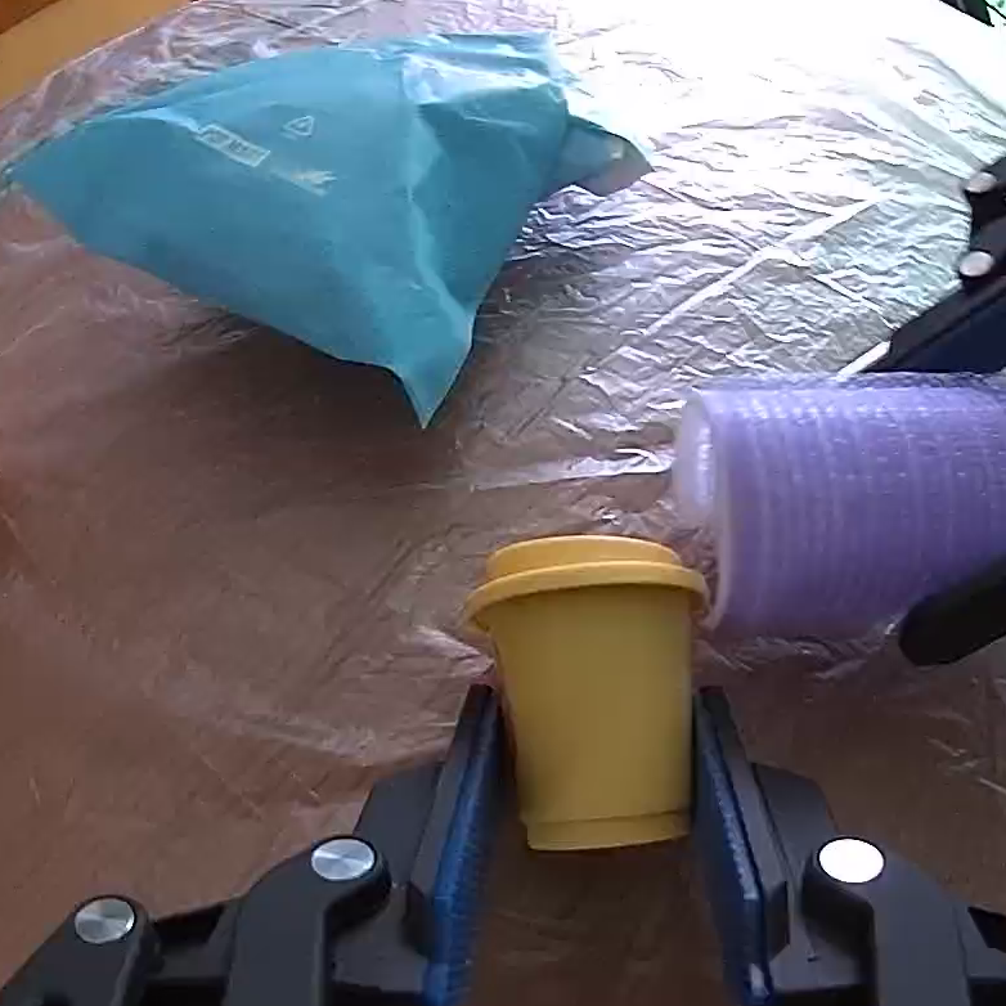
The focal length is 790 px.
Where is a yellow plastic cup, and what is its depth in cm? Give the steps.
Pixel: (588, 619)
Edge pixels: (585, 537), (585, 848)
Apparent span = 848 − 537 = 311 px
True span ≈ 4.2 cm
Distance = focal length × true span ÷ apparent span = 790 × 4.2 ÷ 311 = 10.7 cm
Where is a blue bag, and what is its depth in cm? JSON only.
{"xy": [338, 194], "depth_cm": 12.4}
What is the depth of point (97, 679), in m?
0.119
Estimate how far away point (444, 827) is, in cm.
8.4
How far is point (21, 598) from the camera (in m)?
0.124
